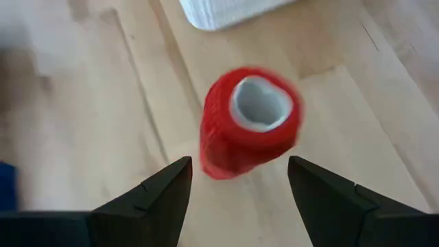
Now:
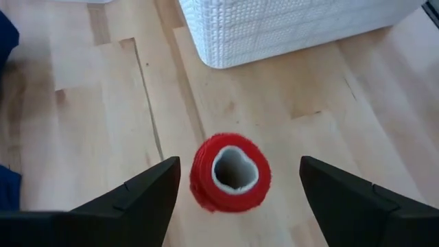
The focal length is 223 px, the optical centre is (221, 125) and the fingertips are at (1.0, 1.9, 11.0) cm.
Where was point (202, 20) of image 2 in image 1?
out of view
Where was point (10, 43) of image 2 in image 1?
out of view
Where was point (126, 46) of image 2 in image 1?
[108, 20]
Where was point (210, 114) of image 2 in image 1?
[205, 82]
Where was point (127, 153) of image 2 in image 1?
[120, 136]
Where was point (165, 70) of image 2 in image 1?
[152, 40]
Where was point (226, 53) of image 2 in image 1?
[216, 10]
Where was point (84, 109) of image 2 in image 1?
[70, 93]
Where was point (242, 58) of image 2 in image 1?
[236, 13]
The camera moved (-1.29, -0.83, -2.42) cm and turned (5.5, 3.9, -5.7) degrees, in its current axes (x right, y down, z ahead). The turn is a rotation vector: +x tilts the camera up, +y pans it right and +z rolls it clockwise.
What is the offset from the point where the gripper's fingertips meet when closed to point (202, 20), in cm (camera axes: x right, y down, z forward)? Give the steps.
Match in image 1: out of view, so can't triangulate
Estimated depth ≈ 16.8 cm
Right of the camera = (x − centre x) × depth / focal length = (202 − 221) × 16.8 / 223 = -1.4 cm
Down from the camera = (y − centre y) × depth / focal length = (20 − 125) × 16.8 / 223 = -7.9 cm
Offset = (right, down, depth) − fingertips = (-1.4, -7.9, 16.8) − (1.0, 1.9, 11.0) = (-2.4, -9.8, 5.8) cm
Between the fingers? no
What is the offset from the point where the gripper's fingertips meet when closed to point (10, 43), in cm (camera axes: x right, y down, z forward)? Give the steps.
Match in image 1: out of view, so can't triangulate
Estimated depth ≈ 20.8 cm
Right of the camera ≈ -19.9 cm
Down from the camera ≈ -7.7 cm
Offset = (right, down, depth) − fingertips = (-19.9, -7.7, 20.8) − (1.0, 1.9, 11.0) = (-20.9, -9.6, 9.8) cm
Between the fingers? no
